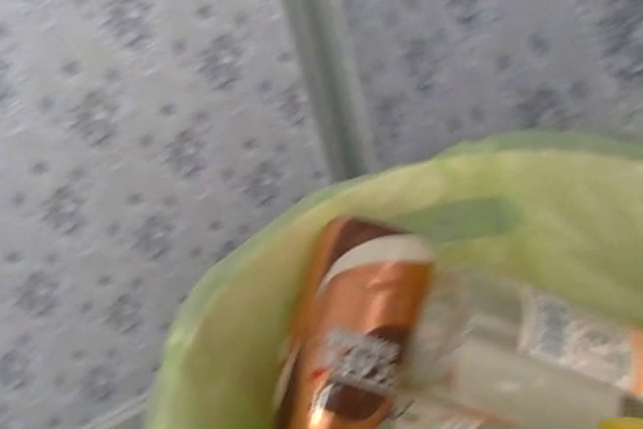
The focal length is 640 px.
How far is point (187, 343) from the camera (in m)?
0.274
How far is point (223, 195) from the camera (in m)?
0.605
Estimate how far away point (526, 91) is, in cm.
35.5
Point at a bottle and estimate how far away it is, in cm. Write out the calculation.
Pixel: (346, 351)
Edge pixels: (279, 389), (382, 420)
Span in the image = √((382 − 279)² + (420 − 389)²) = 108 px
True span ≈ 4.9 cm
Depth = focal length × true span / span in the image = 640 × 4.9 / 108 = 29.0 cm
